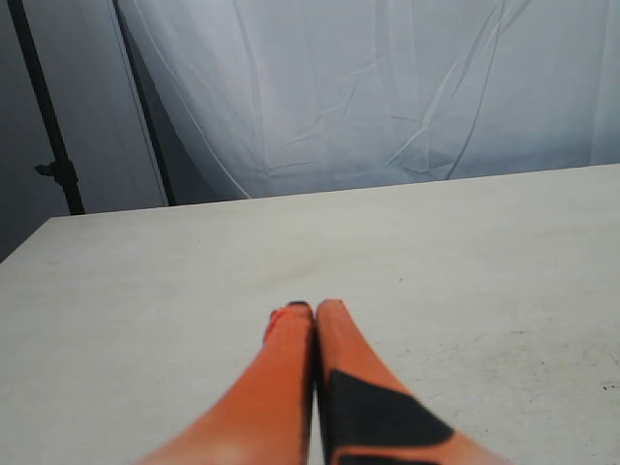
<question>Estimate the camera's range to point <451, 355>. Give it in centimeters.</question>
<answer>40.2</answer>
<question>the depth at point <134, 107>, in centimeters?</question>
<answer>86.9</answer>
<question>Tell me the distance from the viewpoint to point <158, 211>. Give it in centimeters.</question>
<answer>73.9</answer>
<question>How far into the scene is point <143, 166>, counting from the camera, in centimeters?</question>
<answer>92.9</answer>
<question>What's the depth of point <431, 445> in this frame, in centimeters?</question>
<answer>6.3</answer>
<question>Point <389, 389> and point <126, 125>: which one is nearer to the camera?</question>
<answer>point <389, 389></answer>
